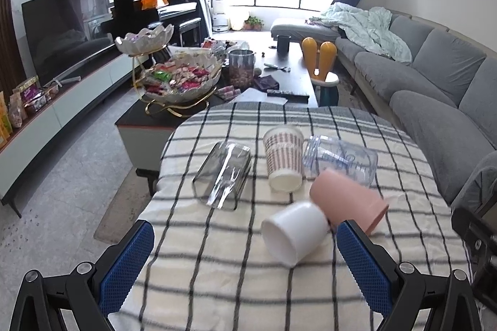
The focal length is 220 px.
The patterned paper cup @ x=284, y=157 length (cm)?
I'd put the patterned paper cup @ x=284, y=157 at 11.3 centimetres.

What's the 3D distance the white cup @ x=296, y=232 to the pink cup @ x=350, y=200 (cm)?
It comes to 9.1 centimetres.

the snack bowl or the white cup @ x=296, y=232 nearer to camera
the white cup

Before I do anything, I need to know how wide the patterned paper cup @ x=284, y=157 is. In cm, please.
5.9 centimetres

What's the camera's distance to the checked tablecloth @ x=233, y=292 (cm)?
Looks like 23.3 centimetres.

